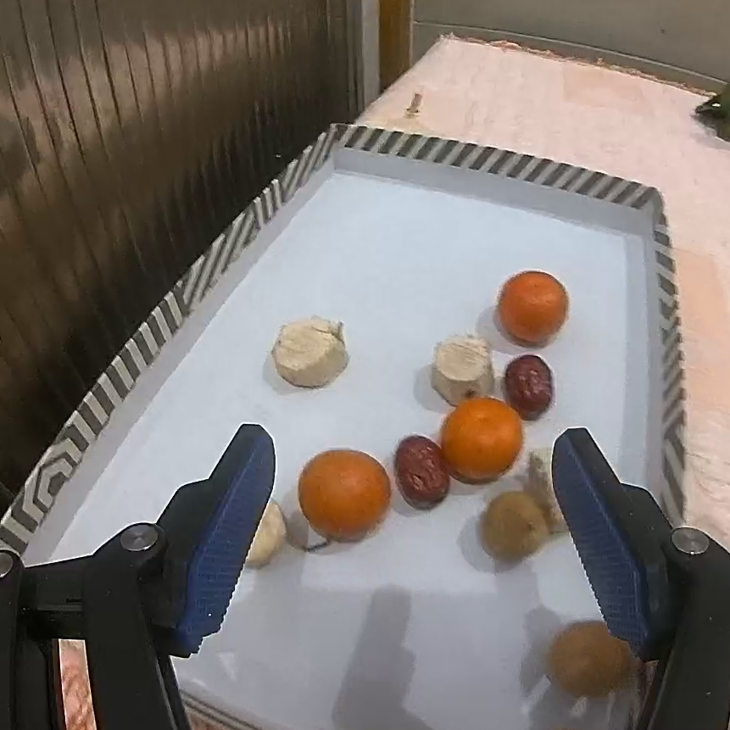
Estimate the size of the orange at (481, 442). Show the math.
Physical span ≈ 3.2 cm
Endpoints: (481, 397), (481, 482)
Apparent span = 482 - 397 = 85 px
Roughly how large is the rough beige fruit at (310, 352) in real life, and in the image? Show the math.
Physical span ≈ 3.2 cm
Endpoints: (273, 360), (344, 346)
Apparent span = √((344 - 273)² + (360 - 346)²) = 72 px
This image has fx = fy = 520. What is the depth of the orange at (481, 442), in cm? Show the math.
Distance from the camera = focal length · physical span / apparent span = 520 · 3.2 / 85 = 19.6 cm
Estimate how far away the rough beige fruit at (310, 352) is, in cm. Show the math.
Distance from the camera = focal length · physical span / apparent span = 520 · 3.2 / 72 = 23.1 cm
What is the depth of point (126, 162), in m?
0.356
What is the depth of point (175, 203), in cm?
43.1
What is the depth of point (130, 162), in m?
0.359
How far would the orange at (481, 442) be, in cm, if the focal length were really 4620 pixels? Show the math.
Distance from the camera = focal length · physical span / apparent span = 4620 · 3.2 / 85 = 173.9 cm
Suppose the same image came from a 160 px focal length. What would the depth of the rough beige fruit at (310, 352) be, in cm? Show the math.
Distance from the camera = focal length · physical span / apparent span = 160 · 3.2 / 72 = 7.1 cm
